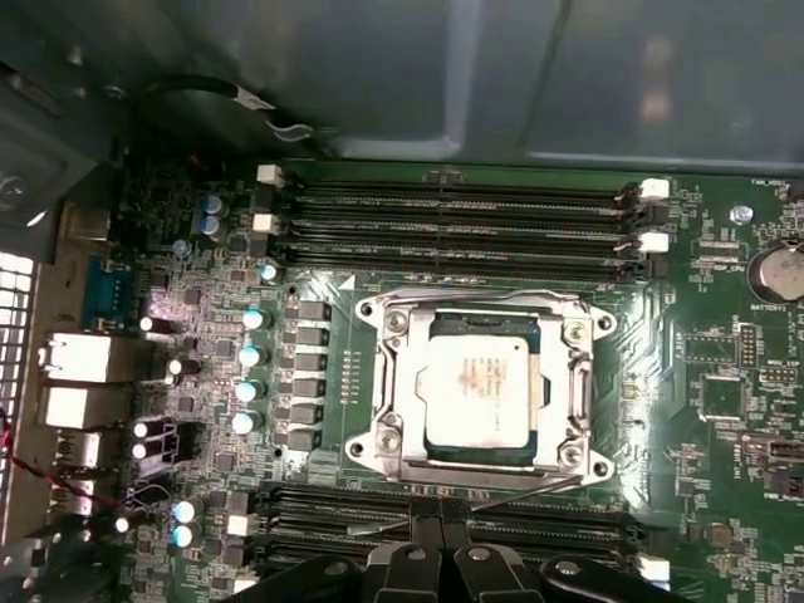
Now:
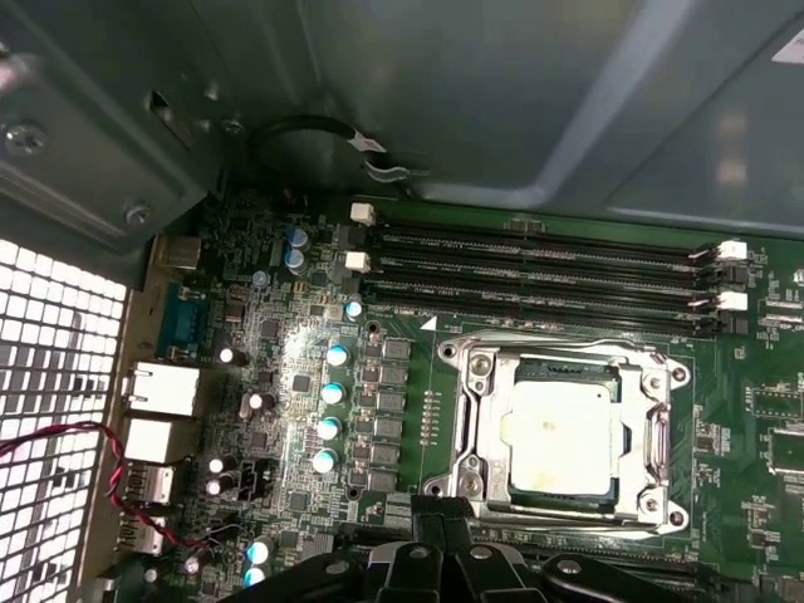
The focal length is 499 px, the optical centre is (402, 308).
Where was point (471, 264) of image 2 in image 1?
[389, 220]
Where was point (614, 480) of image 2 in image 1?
[533, 433]
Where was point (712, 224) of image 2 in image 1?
[642, 163]
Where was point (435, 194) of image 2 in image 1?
[352, 151]
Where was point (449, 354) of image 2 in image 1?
[367, 313]
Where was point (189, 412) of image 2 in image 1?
[103, 379]
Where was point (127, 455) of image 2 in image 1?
[48, 422]
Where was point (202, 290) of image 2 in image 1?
[127, 262]
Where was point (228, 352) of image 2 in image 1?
[147, 320]
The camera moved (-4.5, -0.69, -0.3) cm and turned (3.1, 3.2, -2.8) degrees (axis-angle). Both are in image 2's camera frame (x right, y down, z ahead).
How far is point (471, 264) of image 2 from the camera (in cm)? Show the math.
Match in image 1: (389, 220)
Lens distortion: small
With the camera's turn undone = (389, 220) rotated by (-3.1, -3.2, 2.8) degrees = (365, 246)
Shift in x = 365 - 471 = -106 px
Pixels from centre = 365 - 402 = -37 px
Depth = (focal length * move right - pixels from centre * move ahead) / shift = (499 * (-4.5) - (-37) * (-0.3)) / (-106) = (-2245.5 - 11.1) / (-106) = -2256.6 / (-106) = 21.3 cm
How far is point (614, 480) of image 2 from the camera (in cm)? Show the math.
Match in image 1: (533, 433)
Lens distortion: small
With the camera's turn undone = (533, 433) rotated by (-3.1, -3.2, 2.8) degrees = (498, 466)
Shift in x = 498 - 614 = -116 px
Pixels from centre = 498 - 402 = 96 px
Depth = (focal length * move right - pixels from centre * move ahead) / shift = (499 * (-4.5) - 96 * (-0.3)) / (-116) = (-2245.5 - (-28.8)) / (-116) = -2216.7 / (-116) = 19.1 cm
